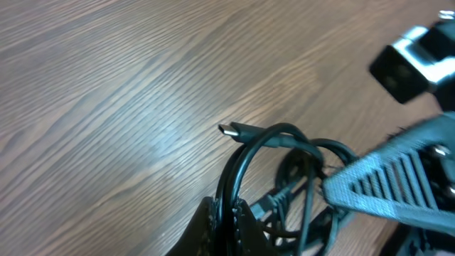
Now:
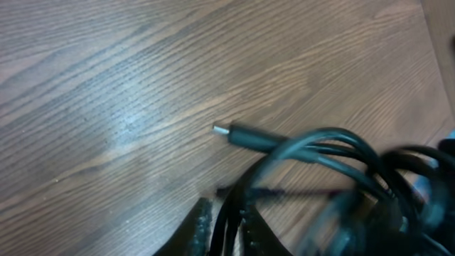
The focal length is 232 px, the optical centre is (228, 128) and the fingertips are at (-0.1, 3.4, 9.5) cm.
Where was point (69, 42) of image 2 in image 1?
[93, 86]
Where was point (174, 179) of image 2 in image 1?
[200, 190]
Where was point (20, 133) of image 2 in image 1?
[65, 168]
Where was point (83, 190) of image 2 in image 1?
[121, 211]
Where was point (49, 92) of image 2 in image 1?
[83, 130]
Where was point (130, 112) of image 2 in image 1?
[151, 136]
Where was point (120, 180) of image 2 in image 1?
[151, 198]
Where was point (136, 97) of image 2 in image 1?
[154, 121]
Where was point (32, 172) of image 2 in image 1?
[78, 200]
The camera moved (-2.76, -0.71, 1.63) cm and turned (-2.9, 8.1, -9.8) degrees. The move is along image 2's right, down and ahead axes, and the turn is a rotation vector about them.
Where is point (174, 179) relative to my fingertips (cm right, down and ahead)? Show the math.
In image 1: (200, 190)
Lens distortion: small
With the camera's turn undone = (200, 190) rotated by (2.9, -8.1, 9.8) degrees = (157, 171)
Disparity in x = 157 - 174 = -17 px
Pixels from centre = 157 - 228 = -71 px
Depth = (focal length * move right - pixels from centre * move ahead) / disparity = (232 * (-2.76) - (-71) * 1.63) / (-17) = (-640.32 - (-115.73)) / (-17) = -524.59 / (-17) = 30.9 cm
Right of the camera = (x - centre x) * depth / focal length = (174 - 228) * 30.9 / 232 = -7.2 cm
Down from the camera = (y - centre y) * depth / focal length = (179 - 128) * 30.9 / 232 = 6.8 cm
From the fingertips = (right, down, depth) - fingertips = (-7.2, 6.8, 30.9) - (-0.1, 3.4, 9.5) = (-7.1, 3.4, 21.4) cm
If I closed now, would that point be between the fingertips? no
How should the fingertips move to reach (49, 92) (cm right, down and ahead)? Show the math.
In image 1: (83, 130)
Lens distortion: small
With the camera's turn undone = (83, 130) rotated by (2.9, -8.1, 9.8) degrees = (35, 87)
Disparity in x = 35 - 49 = -14 px
Pixels from centre = 35 - 228 = -193 px
Depth = (focal length * move right - pixels from centre * move ahead) / disparity = (232 * (-2.76) - (-193) * 1.63) / (-14) = (-640.32 - (-314.59)) / (-14) = -325.73 / (-14) = 23.3 cm
Right of the camera ~ -18.3 cm
Down from the camera ~ -3.7 cm
From the fingertips = (right, down, depth) - fingertips = (-18.3, -3.7, 23.3) - (-0.1, 3.4, 9.5) = (-18.2, -7.1, 13.8) cm
If I closed now, would that point be between the fingertips? no
